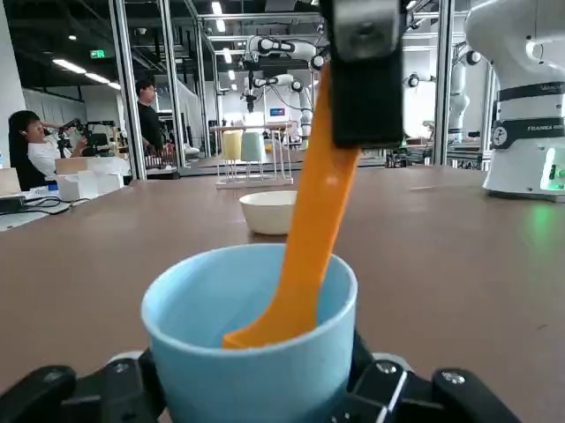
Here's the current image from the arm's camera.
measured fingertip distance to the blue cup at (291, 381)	3 inches
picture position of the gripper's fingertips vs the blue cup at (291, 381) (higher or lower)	higher
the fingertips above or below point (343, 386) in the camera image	above
